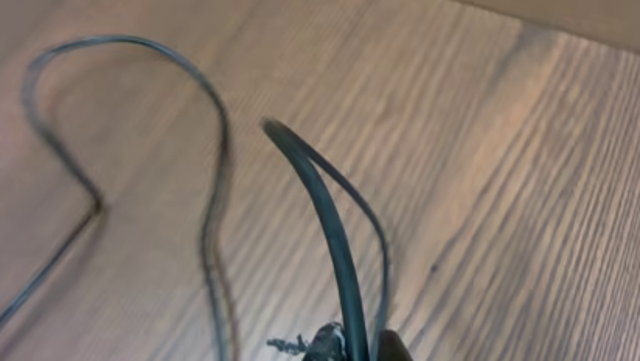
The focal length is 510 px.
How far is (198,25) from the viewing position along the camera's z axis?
432mm

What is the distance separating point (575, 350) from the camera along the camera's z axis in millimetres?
271

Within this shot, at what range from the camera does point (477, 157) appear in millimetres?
334

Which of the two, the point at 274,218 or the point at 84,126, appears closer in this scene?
the point at 274,218

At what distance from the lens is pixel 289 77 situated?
0.39m

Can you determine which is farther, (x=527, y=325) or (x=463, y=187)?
(x=463, y=187)

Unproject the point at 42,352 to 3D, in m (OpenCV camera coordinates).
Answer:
(-0.169, 0.106, 0.329)

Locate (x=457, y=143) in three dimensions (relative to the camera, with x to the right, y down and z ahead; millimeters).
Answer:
(95, -25, 341)

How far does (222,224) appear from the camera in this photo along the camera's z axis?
34.5 cm

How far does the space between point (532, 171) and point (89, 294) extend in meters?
0.30

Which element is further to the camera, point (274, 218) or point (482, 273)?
point (274, 218)

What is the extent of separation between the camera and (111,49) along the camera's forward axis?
0.44 m

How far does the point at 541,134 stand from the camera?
1.089ft

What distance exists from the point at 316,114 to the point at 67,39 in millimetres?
238

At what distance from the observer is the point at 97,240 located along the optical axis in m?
0.36

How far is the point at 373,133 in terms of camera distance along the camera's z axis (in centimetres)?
35.6

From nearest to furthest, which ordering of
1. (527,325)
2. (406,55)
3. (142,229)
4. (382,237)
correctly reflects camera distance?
(527,325)
(382,237)
(142,229)
(406,55)

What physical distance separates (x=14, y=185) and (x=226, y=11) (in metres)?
0.21

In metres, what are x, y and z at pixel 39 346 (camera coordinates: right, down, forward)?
(-0.172, 0.102, 0.331)

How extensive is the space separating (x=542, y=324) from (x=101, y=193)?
306 mm

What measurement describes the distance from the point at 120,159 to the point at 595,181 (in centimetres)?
33.3

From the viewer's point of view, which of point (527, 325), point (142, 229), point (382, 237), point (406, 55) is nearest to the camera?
point (527, 325)

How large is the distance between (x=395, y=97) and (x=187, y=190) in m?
0.16
